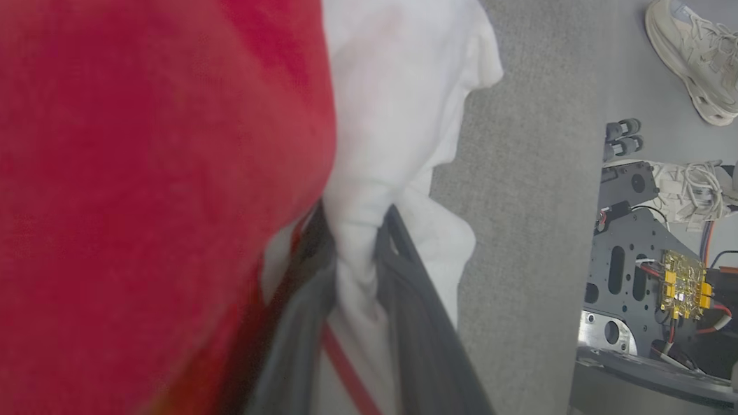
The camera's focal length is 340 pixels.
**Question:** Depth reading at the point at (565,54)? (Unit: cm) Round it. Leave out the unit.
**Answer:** 14

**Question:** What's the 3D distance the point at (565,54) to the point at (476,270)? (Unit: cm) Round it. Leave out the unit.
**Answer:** 10

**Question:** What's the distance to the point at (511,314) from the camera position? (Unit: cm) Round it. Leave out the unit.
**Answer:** 13

